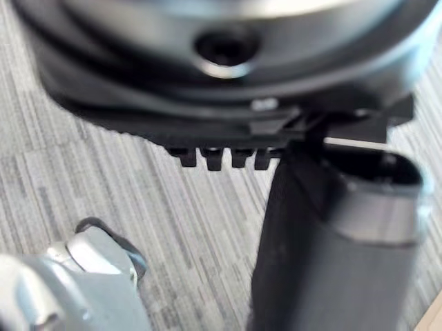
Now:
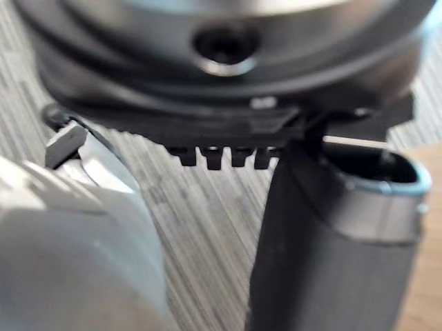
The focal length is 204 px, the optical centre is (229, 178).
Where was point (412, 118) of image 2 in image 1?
on the gripper
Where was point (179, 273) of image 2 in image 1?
out of view
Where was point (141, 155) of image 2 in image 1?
[158, 267]
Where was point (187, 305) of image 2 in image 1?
out of view
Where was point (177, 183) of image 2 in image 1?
[193, 298]
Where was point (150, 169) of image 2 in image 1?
[166, 283]
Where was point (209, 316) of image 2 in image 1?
out of view
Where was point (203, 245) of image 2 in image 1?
out of view
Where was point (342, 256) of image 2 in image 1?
moved
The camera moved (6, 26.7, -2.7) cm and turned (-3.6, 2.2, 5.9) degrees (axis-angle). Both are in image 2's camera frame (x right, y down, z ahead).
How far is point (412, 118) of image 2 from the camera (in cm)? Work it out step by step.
In image 1: it moves with the camera, so can't triangulate
Depth by eye ≈ 6.3 cm
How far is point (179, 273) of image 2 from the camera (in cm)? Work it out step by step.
In image 1: out of view, so can't triangulate
Depth by eye ≈ 53.0 cm
